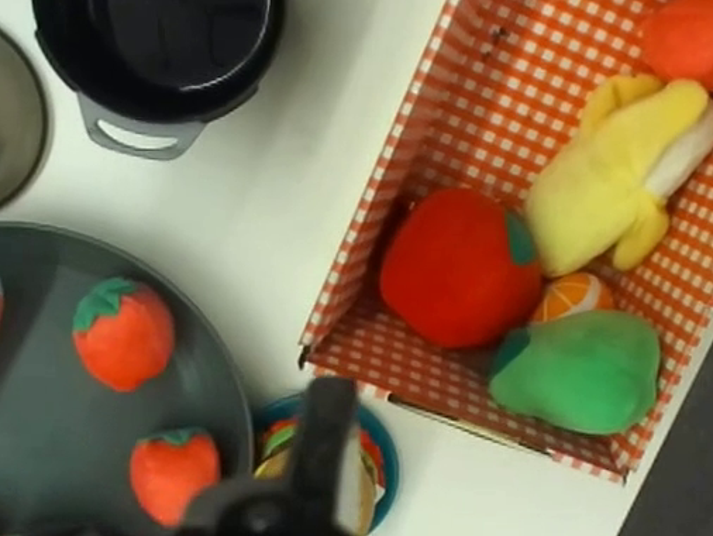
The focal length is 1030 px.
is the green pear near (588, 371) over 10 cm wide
No.
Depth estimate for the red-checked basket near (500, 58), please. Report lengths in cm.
55.7 cm.
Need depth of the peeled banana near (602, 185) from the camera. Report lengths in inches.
20.5 in.
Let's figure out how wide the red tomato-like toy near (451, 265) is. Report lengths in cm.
7.8 cm.
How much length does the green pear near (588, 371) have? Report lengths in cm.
8.2 cm.
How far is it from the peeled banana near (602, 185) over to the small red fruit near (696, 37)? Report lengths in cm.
8.7 cm.
